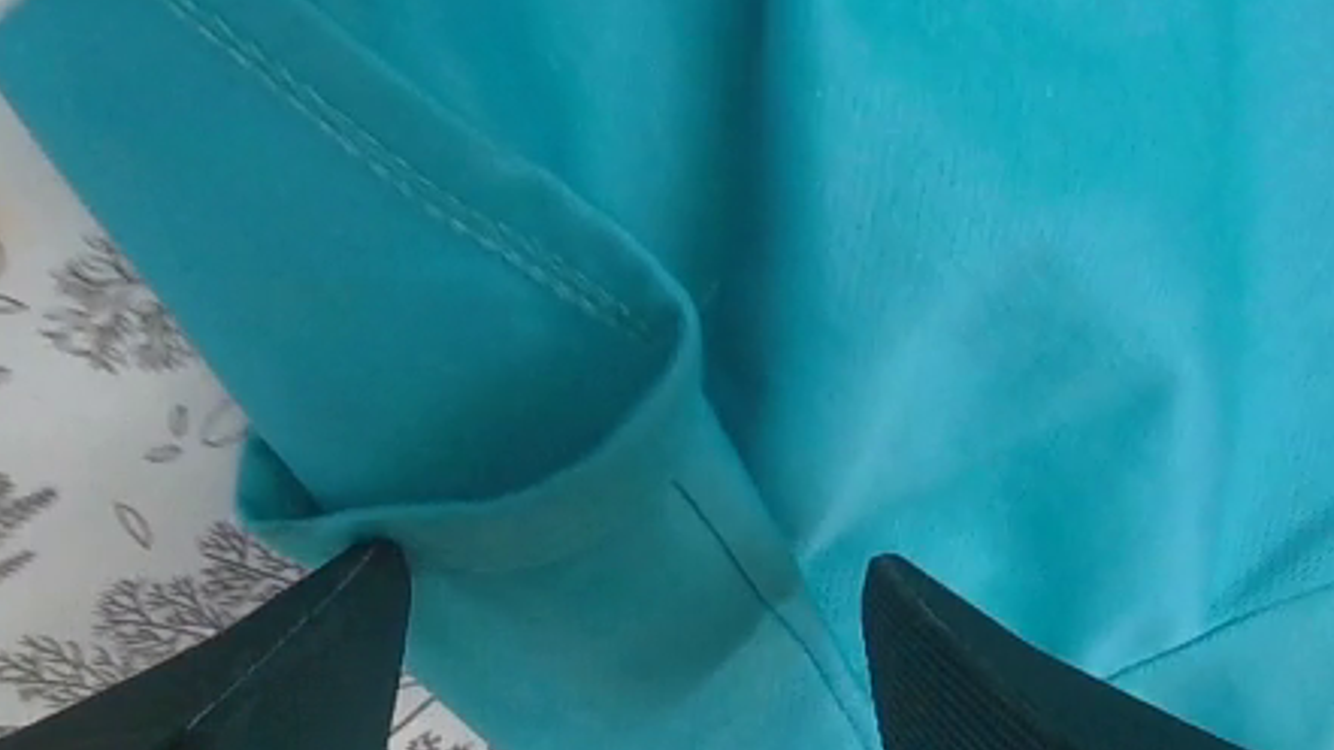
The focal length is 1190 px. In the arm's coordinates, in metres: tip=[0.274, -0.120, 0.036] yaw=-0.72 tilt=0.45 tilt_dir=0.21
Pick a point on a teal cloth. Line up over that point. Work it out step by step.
Teal cloth: at (709, 152)
Going straight down, the gripper lands at: (615, 556)
Offset right in the image ≈ 0.015 m
Offset up in the image ≈ 0.048 m
Image right, in the arm's axes = (cos(yaw), sin(yaw)) = (cos(-0.72), sin(-0.72)) = (0.752, -0.659)
Image up, in the arm's axes = (-sin(yaw), cos(yaw)) = (0.659, 0.752)
Move = offset right × image right + offset up × image up = 0.015 × (0.752, -0.659) + 0.048 × (0.659, 0.752) = (0.043, 0.026) m
Target = tip + move = (0.274, -0.120) + (0.043, 0.026) = (0.317, -0.094) m
Length of the move = √(0.043² + 0.026²) = 0.050 m
Already lined up (within 0.02 m)? 0.050 ≥ 0.02, so no
